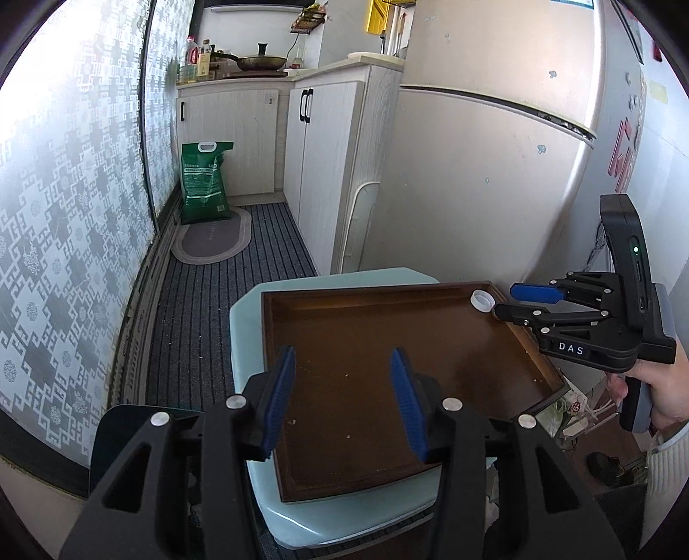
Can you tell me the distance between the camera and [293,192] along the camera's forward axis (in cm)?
115.3

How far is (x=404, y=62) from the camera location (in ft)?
1.361

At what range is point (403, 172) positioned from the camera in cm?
47.7

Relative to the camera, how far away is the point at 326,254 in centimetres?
77.3

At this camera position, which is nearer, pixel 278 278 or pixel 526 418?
pixel 526 418

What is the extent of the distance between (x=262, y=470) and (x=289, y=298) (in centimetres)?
14.9

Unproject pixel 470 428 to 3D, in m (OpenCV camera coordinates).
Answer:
(0.037, 0.042, 0.062)

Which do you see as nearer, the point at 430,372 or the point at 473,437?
the point at 473,437

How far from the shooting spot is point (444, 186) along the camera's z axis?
37.8 centimetres

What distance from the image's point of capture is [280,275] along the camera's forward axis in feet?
3.151

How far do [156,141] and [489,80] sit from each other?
48.36 inches

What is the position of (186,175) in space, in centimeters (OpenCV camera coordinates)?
(-76.9, -54.2, 106.4)

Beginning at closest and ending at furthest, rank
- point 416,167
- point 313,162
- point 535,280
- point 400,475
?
1. point 400,475
2. point 535,280
3. point 416,167
4. point 313,162

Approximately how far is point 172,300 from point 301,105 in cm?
84.7

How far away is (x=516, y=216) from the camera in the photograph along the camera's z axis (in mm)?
264

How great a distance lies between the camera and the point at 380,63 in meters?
0.410

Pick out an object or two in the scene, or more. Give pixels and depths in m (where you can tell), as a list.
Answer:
- pale green stool [246,319]: 0.243 m
- green bag [205,185]: 1.115 m
- patterned glass door [65,216]
- white bottle cap [482,300]: 0.286 m
- fridge [495,172]: 0.276 m
- brown wooden tray [366,345]: 0.225 m

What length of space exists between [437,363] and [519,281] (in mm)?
166
